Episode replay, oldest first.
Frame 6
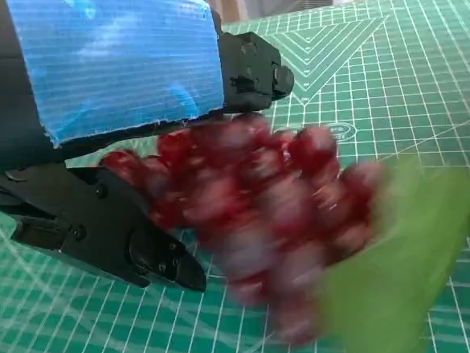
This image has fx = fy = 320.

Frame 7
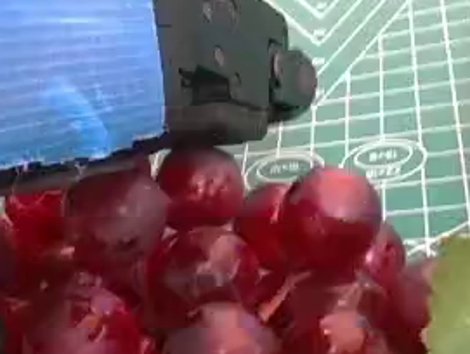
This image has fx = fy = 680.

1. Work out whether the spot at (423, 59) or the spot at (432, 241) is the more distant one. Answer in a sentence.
The spot at (423, 59) is further away.
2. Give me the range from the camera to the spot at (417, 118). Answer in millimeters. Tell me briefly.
Around 195 millimetres.
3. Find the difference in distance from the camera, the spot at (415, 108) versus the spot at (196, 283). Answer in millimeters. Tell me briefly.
Estimated 91 millimetres.
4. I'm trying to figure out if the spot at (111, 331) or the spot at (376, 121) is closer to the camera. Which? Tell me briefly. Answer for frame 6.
the spot at (111, 331)
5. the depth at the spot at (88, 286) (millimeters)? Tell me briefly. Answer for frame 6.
Somewhere near 146 millimetres.
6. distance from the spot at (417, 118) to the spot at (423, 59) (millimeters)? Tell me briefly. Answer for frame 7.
Around 29 millimetres, point to point.
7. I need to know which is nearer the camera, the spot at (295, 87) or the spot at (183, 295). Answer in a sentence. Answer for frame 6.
The spot at (183, 295) is closer to the camera.
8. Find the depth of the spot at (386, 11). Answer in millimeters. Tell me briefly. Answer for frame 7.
Close to 243 millimetres.
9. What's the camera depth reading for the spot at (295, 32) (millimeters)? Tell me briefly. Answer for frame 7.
Maybe 249 millimetres.
